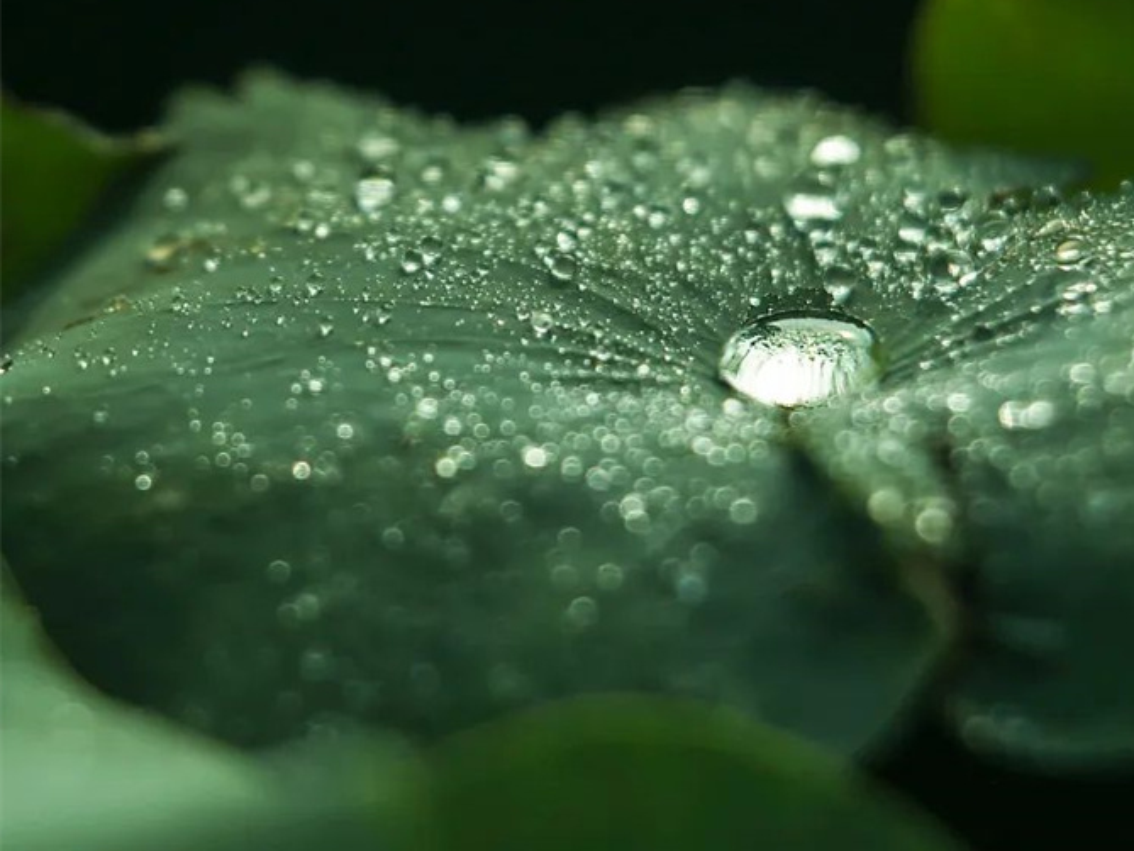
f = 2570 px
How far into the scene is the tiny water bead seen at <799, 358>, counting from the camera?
approx. 296 mm
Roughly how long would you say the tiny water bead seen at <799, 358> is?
approx. 18 mm
